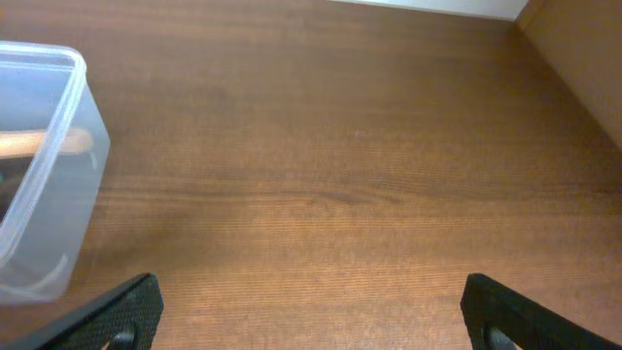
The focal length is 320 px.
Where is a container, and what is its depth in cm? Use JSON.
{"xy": [54, 219], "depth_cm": 22.1}
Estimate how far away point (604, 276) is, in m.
0.332
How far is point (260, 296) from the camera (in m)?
0.268
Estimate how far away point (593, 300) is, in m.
0.313
